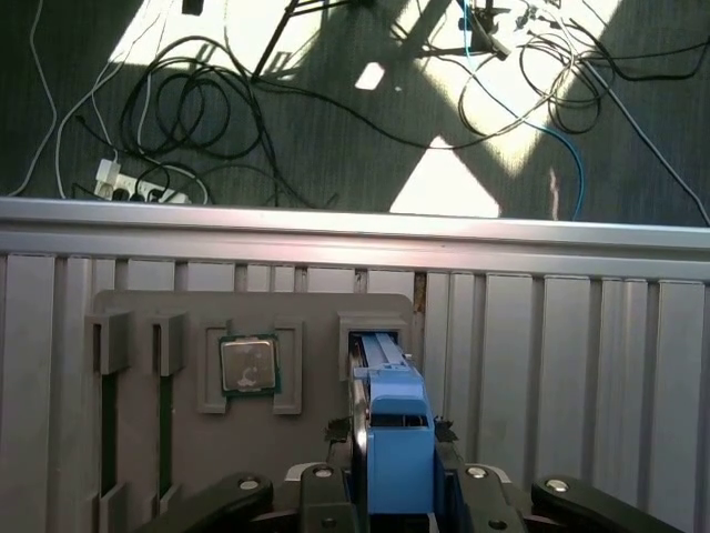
Q: Need to know how much deeper the spot at pixel (148,39) is than the disk near (391,412).
A: Something like 96.8 centimetres.
Q: What depth does the camera see the spot at pixel (56,287) at?
A: It's 28.8 centimetres away.
Q: Which of the two, the spot at pixel (169,51) or the spot at pixel (670,301), is further from the camera?
A: The more distant is the spot at pixel (169,51).
Q: How far apart, point to point, are the disk near (391,412) and the spot at pixel (131,28)?
A: Somewhere around 131.1 centimetres.
Q: what is distance between the spot at pixel (670,301) and the spot at pixel (149,108)
A: I'd say 118.3 centimetres.
Q: is the spot at pixel (149,108) closer than 200 centimetres to the camera
(yes/no)
A: Yes
Q: What's the camera's distance to the spot at pixel (117,333)?
A: Approximately 26.4 centimetres.
Q: How far off is the spot at pixel (131,28) from whoever took this picture?
A: The spot at pixel (131,28) sits about 110.7 centimetres away.
